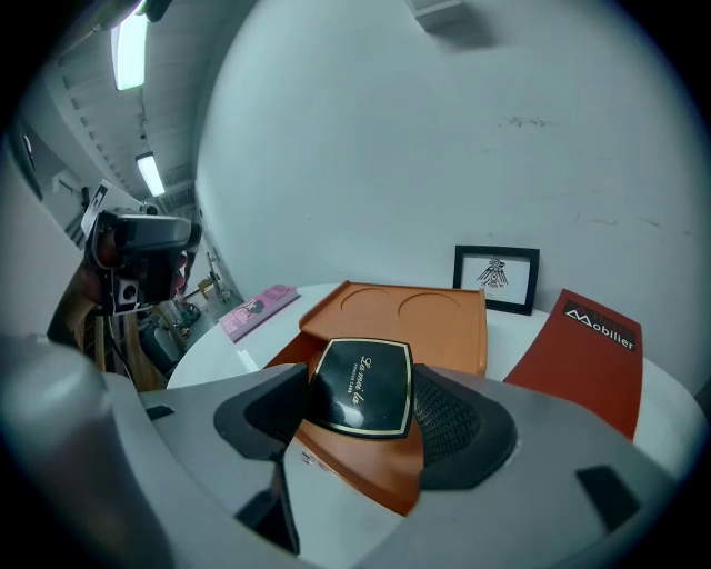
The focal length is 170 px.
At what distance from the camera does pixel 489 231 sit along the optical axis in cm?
24.7

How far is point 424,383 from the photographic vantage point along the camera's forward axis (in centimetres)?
7.5

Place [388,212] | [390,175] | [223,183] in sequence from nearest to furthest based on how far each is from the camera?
[390,175] < [388,212] < [223,183]

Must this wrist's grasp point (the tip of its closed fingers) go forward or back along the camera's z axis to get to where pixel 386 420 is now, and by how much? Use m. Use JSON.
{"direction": "back", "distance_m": 0.036}

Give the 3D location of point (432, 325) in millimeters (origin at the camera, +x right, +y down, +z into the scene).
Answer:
(93, 51, 190)

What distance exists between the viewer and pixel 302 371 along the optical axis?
0.265 ft

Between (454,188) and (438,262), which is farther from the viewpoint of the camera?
(438,262)

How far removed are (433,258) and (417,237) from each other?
58 millimetres

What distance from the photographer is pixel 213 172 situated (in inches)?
39.50

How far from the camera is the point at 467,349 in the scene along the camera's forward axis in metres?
0.144

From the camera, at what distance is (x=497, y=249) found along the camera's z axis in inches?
9.62

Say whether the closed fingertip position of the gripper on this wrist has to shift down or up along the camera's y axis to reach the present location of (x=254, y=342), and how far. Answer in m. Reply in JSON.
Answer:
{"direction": "down", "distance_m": 0.092}

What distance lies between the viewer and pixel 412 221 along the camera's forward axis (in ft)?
1.096

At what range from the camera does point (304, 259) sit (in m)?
0.676

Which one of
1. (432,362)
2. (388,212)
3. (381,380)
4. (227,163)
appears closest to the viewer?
(381,380)

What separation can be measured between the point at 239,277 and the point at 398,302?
2.321 metres

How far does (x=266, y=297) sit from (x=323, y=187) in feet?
1.272

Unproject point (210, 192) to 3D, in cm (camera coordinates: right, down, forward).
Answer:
(-151.4, -94.4, 129.7)

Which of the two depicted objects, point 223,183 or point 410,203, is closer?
point 410,203

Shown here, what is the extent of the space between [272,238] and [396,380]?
0.868 m

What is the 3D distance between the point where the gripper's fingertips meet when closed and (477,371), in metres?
0.115

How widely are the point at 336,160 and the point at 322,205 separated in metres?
0.137

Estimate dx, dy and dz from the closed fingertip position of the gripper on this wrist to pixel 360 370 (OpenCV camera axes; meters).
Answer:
(0.010, -0.002, -0.014)

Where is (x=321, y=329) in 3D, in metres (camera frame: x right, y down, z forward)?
(-0.050, 0.068, 0.239)

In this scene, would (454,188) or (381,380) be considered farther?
(454,188)

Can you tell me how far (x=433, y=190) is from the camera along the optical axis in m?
0.276

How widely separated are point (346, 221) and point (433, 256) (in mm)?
249
